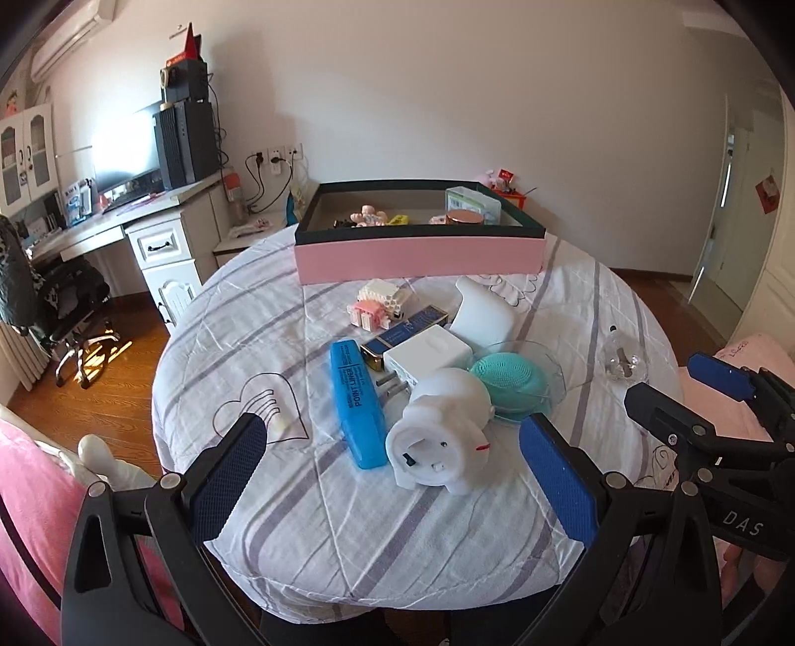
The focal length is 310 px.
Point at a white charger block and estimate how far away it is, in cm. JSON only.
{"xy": [428, 353], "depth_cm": 20.6}
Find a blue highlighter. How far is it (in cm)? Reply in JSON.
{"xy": [357, 401], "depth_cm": 18.1}
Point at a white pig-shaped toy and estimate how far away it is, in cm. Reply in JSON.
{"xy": [439, 432], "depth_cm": 12.5}
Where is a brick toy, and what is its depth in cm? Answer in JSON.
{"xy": [383, 297], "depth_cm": 25.6}
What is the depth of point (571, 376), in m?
0.209
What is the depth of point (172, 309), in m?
1.082
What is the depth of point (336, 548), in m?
0.121
